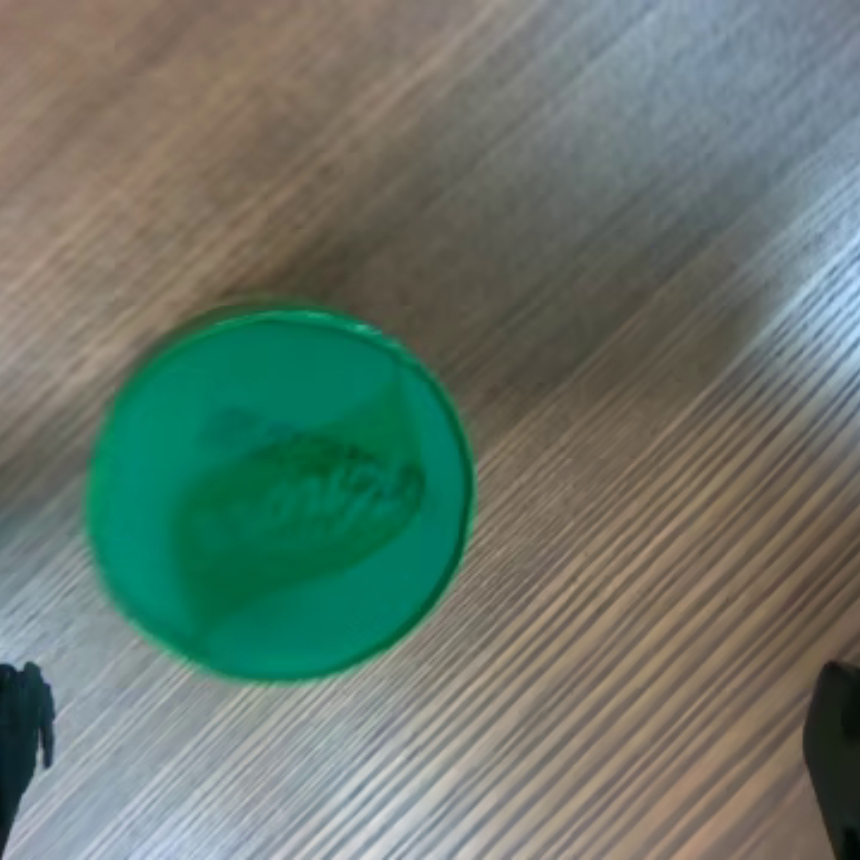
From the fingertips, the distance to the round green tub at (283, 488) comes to 2.0 inches.
